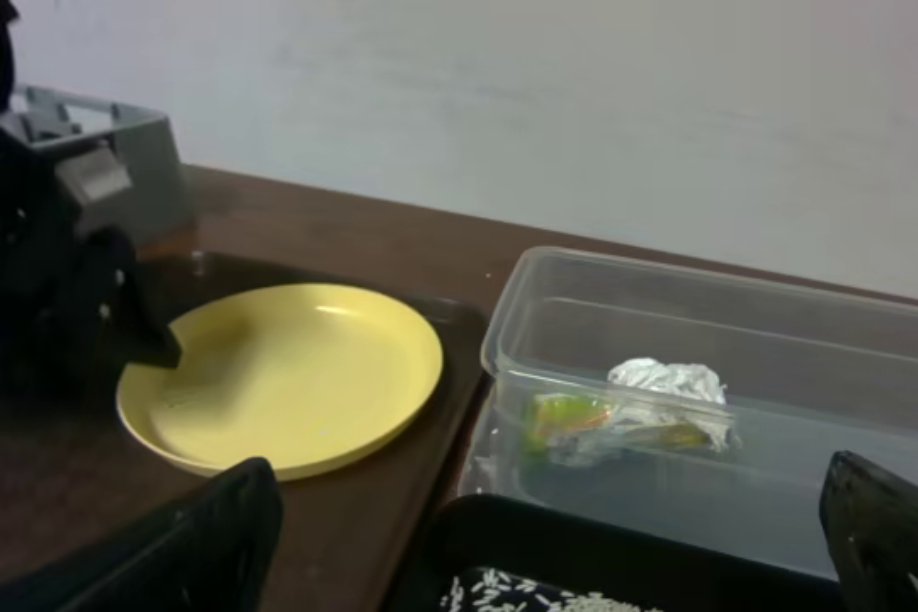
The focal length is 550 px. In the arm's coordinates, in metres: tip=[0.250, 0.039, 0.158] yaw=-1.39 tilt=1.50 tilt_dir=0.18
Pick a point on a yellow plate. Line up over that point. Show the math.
Yellow plate: at (303, 379)
Where the gripper would land: below the image
Offset right in the image ~ -0.143 m
Offset up in the image ~ 0.223 m
Image right, in the arm's axes = (cos(yaw), sin(yaw)) = (cos(-1.39), sin(-1.39)) = (0.180, -0.984)
Image up, in the arm's axes = (-sin(yaw), cos(yaw)) = (0.984, 0.180)
Move = offset right * image right + offset up * image up = -0.143 * (0.180, -0.984) + 0.223 * (0.984, 0.180) = (0.194, 0.181) m
Target = tip + move = (0.250, 0.039) + (0.194, 0.181) = (0.444, 0.220) m
Length of the move = sqrt(0.194**2 + 0.181**2) = 0.265 m
Lined up to begin with (within 0.02 m)? 0.265 >= 0.02, so no
